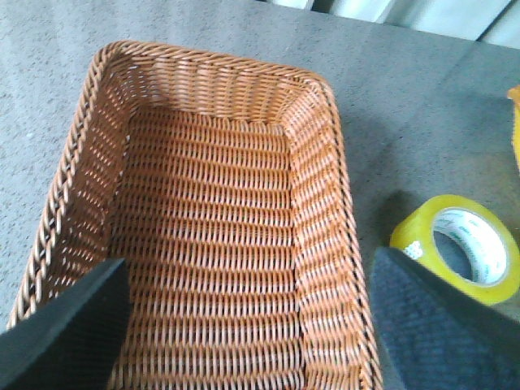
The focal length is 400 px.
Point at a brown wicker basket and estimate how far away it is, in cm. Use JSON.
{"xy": [201, 172], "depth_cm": 39.7}
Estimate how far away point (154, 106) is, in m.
0.43
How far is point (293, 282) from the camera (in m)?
0.36
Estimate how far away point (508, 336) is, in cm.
6.5
